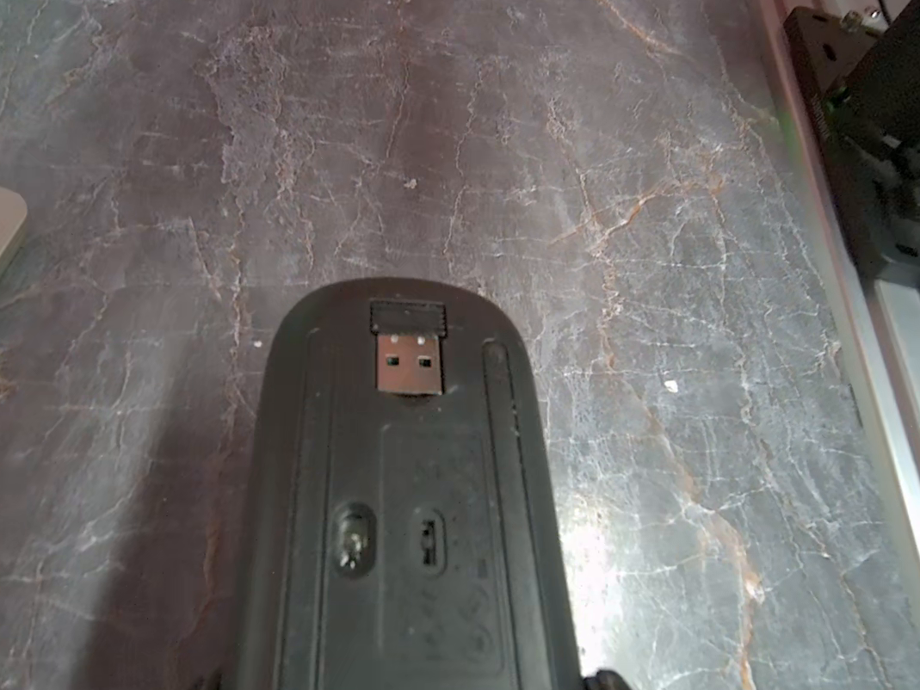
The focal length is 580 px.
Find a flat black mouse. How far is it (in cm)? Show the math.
Pixel: (410, 530)
Endpoints: (239, 583), (565, 596)
Size in pixels = √((565 - 239)² + (596 - 583)²) = 326 px
Physical size ≈ 4.9 cm
Depth = focal length × physical size / size in pixels = 580 × 4.9 / 326 = 8.7 cm
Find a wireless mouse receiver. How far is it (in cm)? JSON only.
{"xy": [410, 349], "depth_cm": 10.9}
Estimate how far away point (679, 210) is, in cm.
26.2
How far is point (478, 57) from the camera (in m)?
0.292
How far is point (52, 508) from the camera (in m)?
0.156
